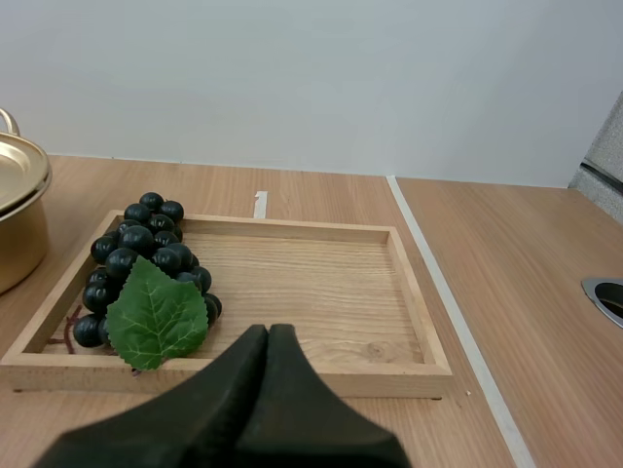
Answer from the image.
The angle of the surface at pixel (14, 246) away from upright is 12 deg.
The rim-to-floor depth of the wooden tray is 1.6 centimeters.
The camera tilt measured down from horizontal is 36 deg.
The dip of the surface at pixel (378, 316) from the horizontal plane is 1 deg.
